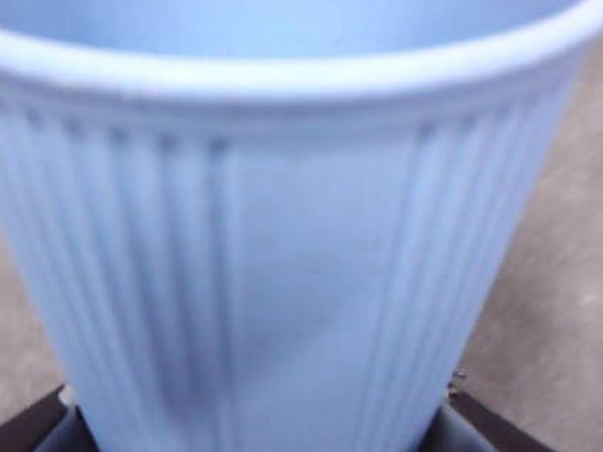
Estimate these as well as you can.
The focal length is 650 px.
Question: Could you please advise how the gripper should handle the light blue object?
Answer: Grip it gently and keep it upright

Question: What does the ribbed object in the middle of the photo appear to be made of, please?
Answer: It appears to be made of plastic.

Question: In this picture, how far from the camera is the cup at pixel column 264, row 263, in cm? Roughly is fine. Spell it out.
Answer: six centimetres

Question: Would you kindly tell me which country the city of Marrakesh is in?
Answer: Morocco

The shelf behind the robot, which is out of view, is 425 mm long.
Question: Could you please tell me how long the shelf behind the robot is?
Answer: 425 mm

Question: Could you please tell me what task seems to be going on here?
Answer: Grasping or moving a cup

